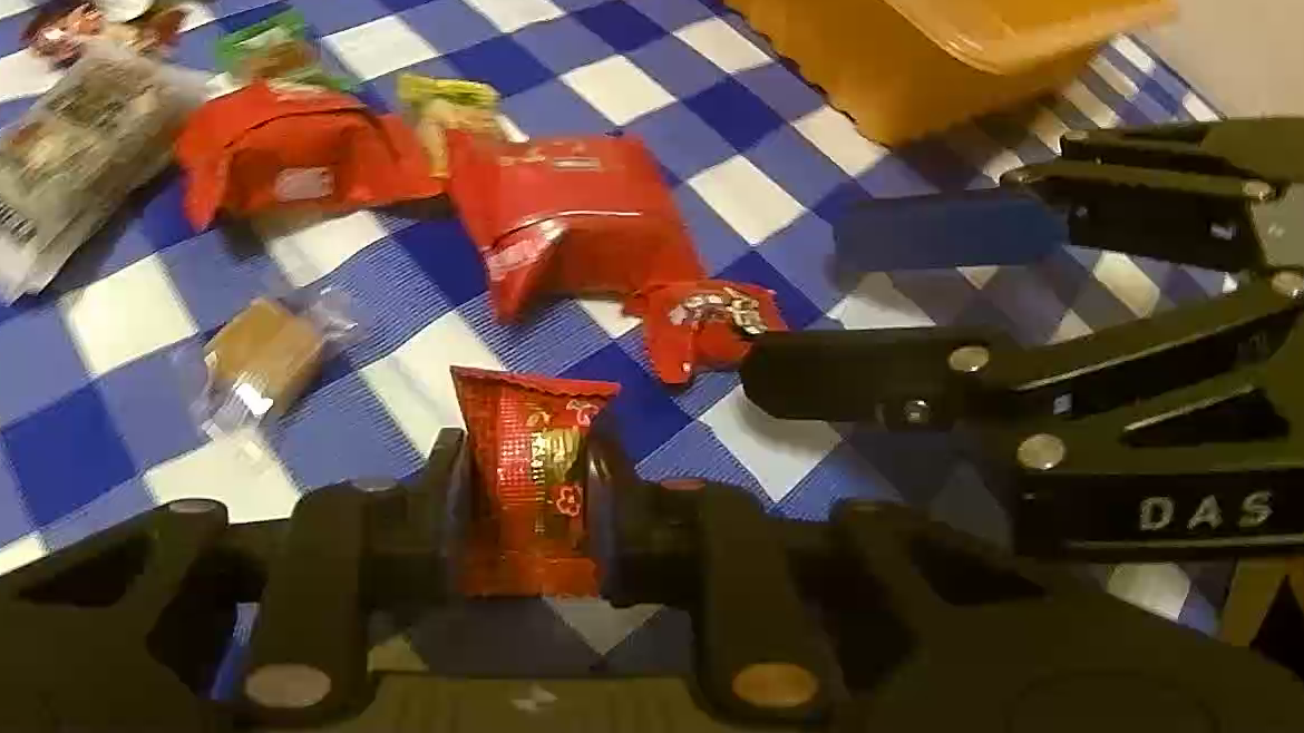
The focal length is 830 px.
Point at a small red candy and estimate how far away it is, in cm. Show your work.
Position in the image: (526, 423)
Edges: (512, 595), (535, 377)
Size in the image = sqrt((535 - 512)^2 + (595 - 377)^2) = 219 px
Real size: about 4.1 cm
Distance from the camera = focal length * real size / size in the image = 830 * 4.1 / 219 = 15.5 cm
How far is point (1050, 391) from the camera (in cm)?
10.9
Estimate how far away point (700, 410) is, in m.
0.19
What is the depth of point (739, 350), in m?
0.19
